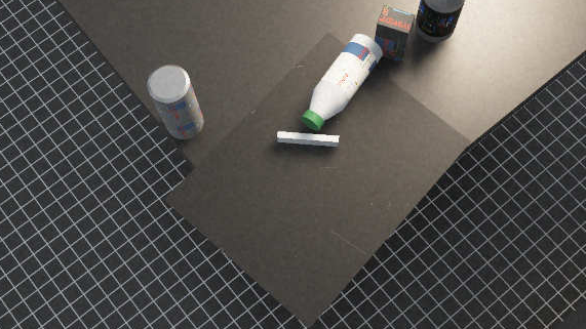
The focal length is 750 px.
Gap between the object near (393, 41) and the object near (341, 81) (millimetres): 6
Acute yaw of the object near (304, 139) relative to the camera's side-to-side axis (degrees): 5
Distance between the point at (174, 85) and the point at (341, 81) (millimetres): 231
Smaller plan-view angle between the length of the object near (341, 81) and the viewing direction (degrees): 39
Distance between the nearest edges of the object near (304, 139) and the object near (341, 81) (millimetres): 5
